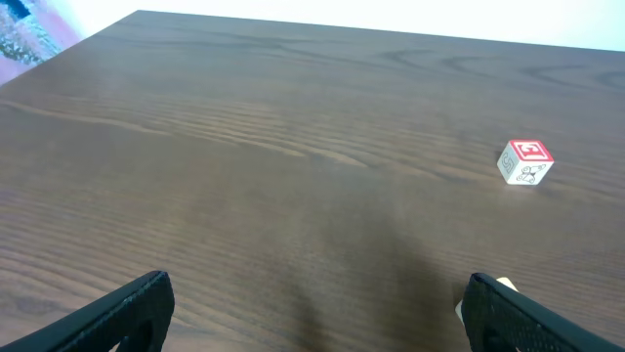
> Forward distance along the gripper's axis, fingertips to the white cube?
191 millimeters
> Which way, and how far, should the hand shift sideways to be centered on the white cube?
right 190 millimeters
